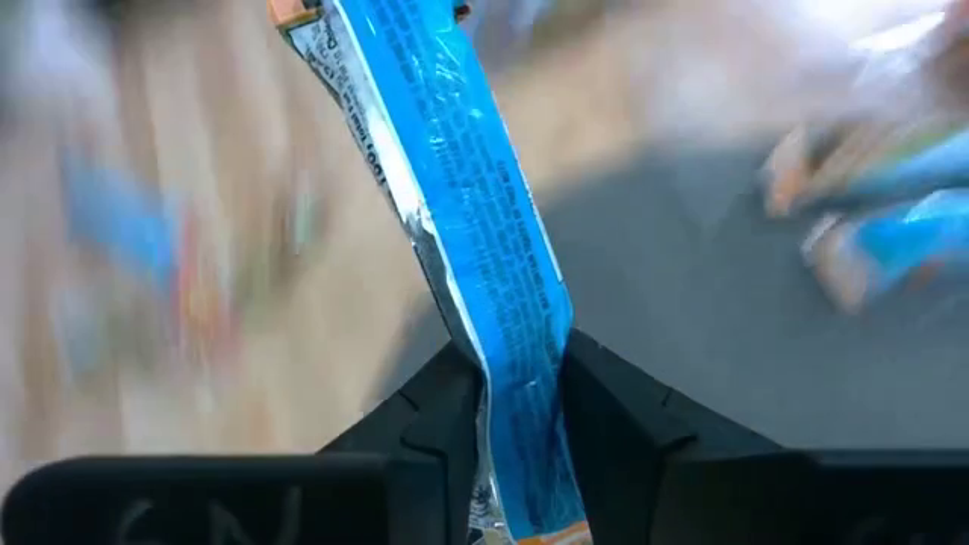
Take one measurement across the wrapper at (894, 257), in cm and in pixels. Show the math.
True size ≈ 3.2 cm
Opposite edges: (883, 209), (901, 284)
Size in pixels = sqrt((901 - 883)^2 + (284 - 209)^2) = 77 px
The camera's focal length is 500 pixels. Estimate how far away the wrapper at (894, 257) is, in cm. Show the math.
Depth = focal length * true size / size in pixels = 500 * 3.2 / 77 = 20.8 cm
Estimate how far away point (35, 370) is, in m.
0.299
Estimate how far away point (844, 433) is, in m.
0.197
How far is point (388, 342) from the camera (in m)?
0.257
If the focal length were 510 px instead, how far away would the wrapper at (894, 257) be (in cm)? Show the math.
Depth = focal length * true size / size in pixels = 510 * 3.2 / 77 = 21.2 cm
